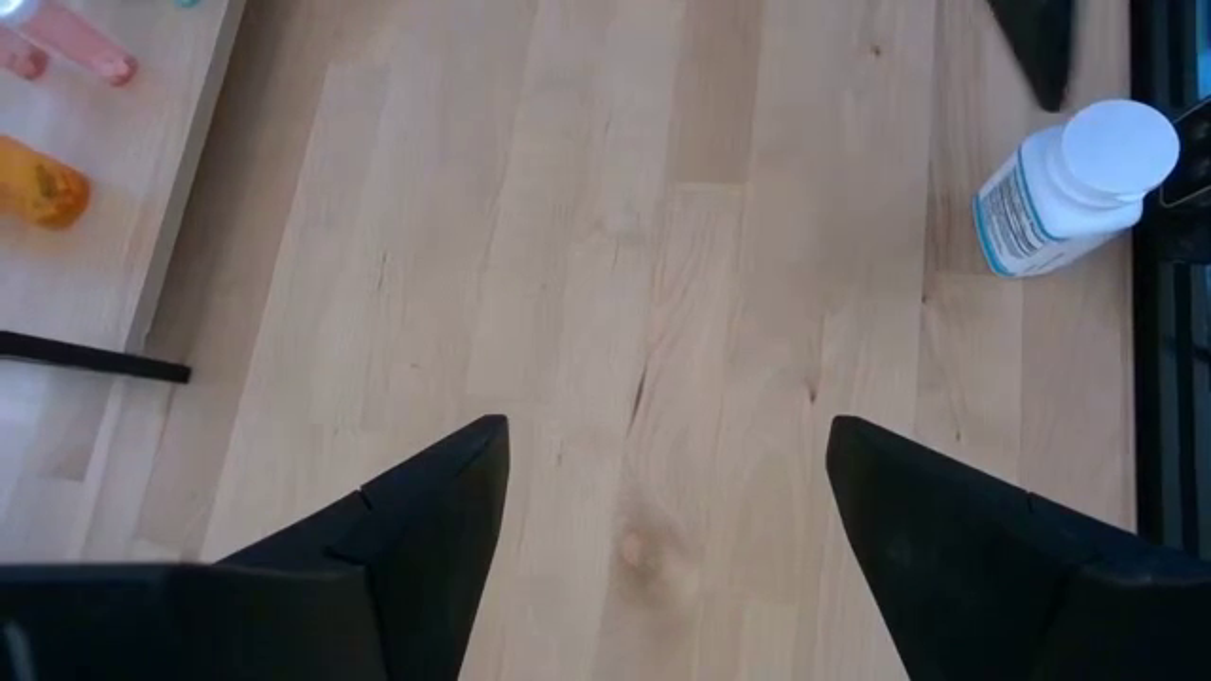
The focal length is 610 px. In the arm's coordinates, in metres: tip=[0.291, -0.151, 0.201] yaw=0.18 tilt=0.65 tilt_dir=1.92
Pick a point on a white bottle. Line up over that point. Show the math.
White bottle: at (1056, 201)
Going straight down, the gripper lands at: (686, 501)
Error right in the picture ≈ 0.156 m
Error up in the picture ≈ 0.115 m
Picture right, in the arm's axes = (cos(yaw), sin(yaw)) = (cos(0.18), sin(0.18)) = (0.984, 0.179)
Picture up, in the arm's axes = (-sin(yaw), cos(yaw)) = (-0.179, 0.984)
Move = error right × picture right + error up × picture up = 0.156 × (0.984, 0.179) + 0.115 × (-0.179, 0.984) = (0.133, 0.141) m
New position = tip + move = (0.291, -0.151) + (0.133, 0.141) = (0.424, -0.010) m
Length of the move = √(0.133² + 0.141²) = 0.194 m
Lined up before the move (within 0.02 m)? 0.194 ≥ 0.02, so no
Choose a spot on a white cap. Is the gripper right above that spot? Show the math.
White cap: at (1121, 144)
Going straight down, the gripper lands at: (686, 501)
Error right in the picture ≈ 0.169 m
Error up in the picture ≈ 0.126 m
Picture right, in the arm's axes = (cos(yaw), sin(yaw)) = (cos(0.18), sin(0.18)) = (0.984, 0.179)
Picture up, in the arm's axes = (-sin(yaw), cos(yaw)) = (-0.179, 0.984)
Move = error right × picture right + error up × picture up = 0.169 × (0.984, 0.179) + 0.126 × (-0.179, 0.984) = (0.144, 0.154) m
New position = tip + move = (0.291, -0.151) + (0.144, 0.154) = (0.435, 0.003) m
Length of the move = √(0.144² + 0.154²) = 0.211 m
Lined up (within 0.02 m)? 0.211 ≥ 0.02, so no
